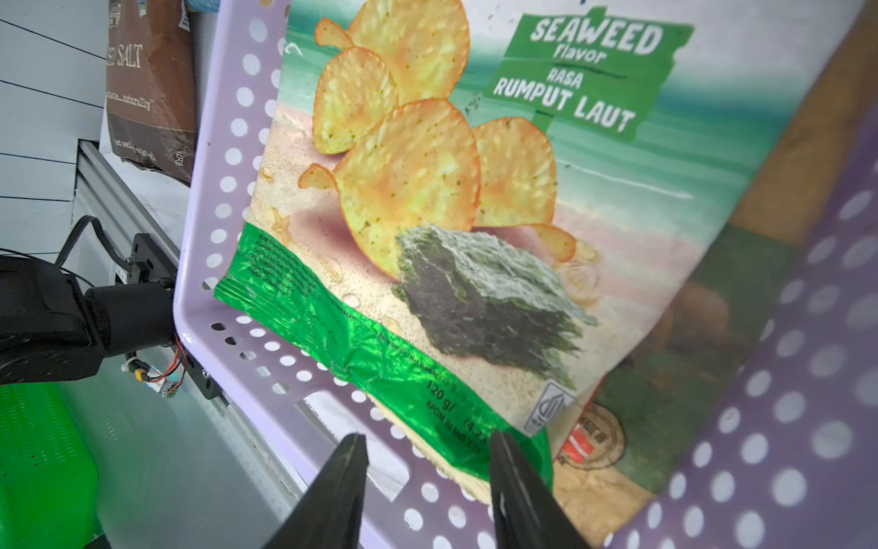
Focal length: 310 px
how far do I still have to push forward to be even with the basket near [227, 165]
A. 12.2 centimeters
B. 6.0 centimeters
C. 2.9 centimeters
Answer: A.
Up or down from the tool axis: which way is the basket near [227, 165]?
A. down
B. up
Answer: B.
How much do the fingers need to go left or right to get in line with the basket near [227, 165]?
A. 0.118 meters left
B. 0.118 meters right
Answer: A.
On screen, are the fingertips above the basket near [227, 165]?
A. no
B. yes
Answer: A.
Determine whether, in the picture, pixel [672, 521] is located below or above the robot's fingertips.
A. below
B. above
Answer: A.
